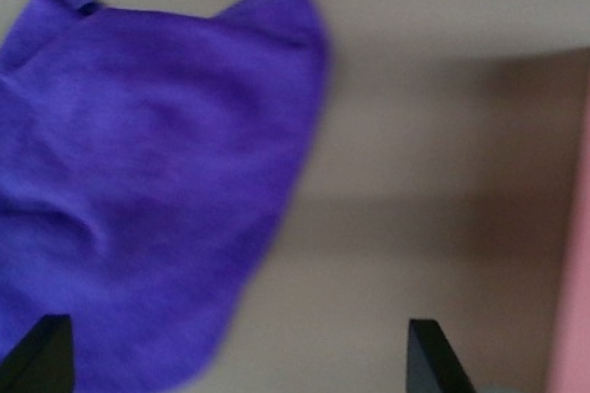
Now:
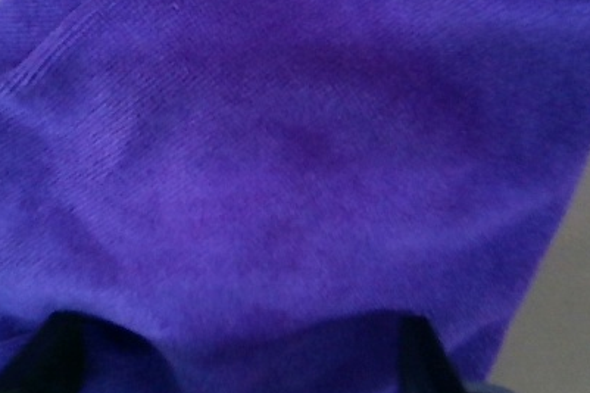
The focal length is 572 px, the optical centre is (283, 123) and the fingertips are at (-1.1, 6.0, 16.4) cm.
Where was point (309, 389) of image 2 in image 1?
[171, 245]
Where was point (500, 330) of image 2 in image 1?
[273, 218]
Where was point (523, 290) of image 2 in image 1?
[283, 193]
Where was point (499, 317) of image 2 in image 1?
[271, 208]
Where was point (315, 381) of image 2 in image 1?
[174, 238]
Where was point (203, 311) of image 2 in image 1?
[112, 195]
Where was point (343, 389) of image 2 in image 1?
[189, 243]
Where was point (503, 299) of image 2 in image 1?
[273, 198]
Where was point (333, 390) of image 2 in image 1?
[183, 243]
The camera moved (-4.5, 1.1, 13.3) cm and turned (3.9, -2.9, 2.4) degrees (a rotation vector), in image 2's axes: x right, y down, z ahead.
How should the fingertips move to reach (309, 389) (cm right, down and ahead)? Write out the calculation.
Same point in image 1: (171, 245)
Lens distortion: small
Without the rotation = (171, 245) rotated by (-3.9, 2.9, -2.4) degrees = (205, 289)
Parallax in x = 205 − 309 = -104 px
Pixels from centre = 205 − 283 = -78 px
Depth = (focal length × move right − pixels from centre × move ahead) ÷ parallax = (572 × (-4.5) − (-78) × 13.3) ÷ (-104) = (-2574 − (-1037.4)) ÷ (-104) = -1536.6 ÷ (-104) = 14.8 cm
Right of the camera = (x − centre x) × depth ÷ focal length = (309 − 283) × 14.8 ÷ 572 = 0.7 cm
Down from the camera = (y − centre y) × depth ÷ focal length = (389 − 123) × 14.8 ÷ 572 = 6.9 cm
Offset = (right, down, depth) − fingertips = (0.7, 6.9, 14.8) − (-1.1, 6.0, 16.4) = (1.8, 0.9, -1.6) cm
If I closed now, would that point be between the fingertips? yes
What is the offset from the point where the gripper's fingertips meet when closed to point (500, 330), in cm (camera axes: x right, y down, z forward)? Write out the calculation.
Same point in image 1: (273, 218)
Lens distortion: small
Without the rotation = (273, 218) rotated by (-3.9, 2.9, -2.4) degrees = (307, 258)
Parallax in x = 307 − 500 = -193 px
Pixels from centre = 307 − 283 = 24 px
Depth = (focal length × move right − pixels from centre × move ahead) ÷ parallax = (572 × (-4.5) − 24 × 13.3) ÷ (-193) = (-2574 − 319.2) ÷ (-193) = -2893.2 ÷ (-193) = 15.0 cm
Right of the camera = (x − centre x) × depth ÷ focal length = (500 − 283) × 15.0 ÷ 572 = 5.7 cm
Down from the camera = (y − centre y) × depth ÷ focal length = (330 − 123) × 15.0 ÷ 572 = 5.4 cm
Offset = (right, down, depth) − fingertips = (5.7, 5.4, 15.0) − (-1.1, 6.0, 16.4) = (6.8, -0.6, -1.4) cm
If I closed now, would that point be between the fingertips? no
